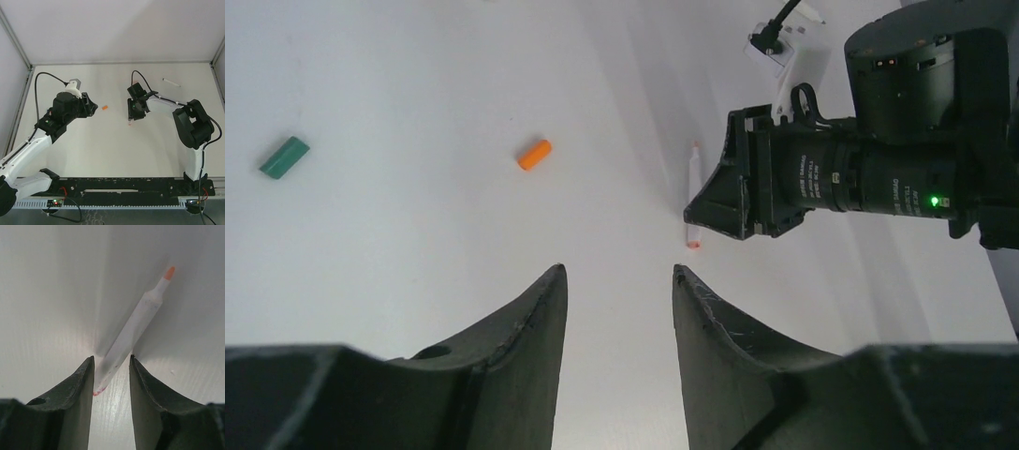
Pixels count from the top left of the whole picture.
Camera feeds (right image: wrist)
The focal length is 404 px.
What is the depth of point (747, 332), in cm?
8.6
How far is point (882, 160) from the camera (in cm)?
23.5
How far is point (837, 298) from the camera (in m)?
0.458
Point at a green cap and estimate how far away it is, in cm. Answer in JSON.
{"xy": [284, 156], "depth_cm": 27.0}
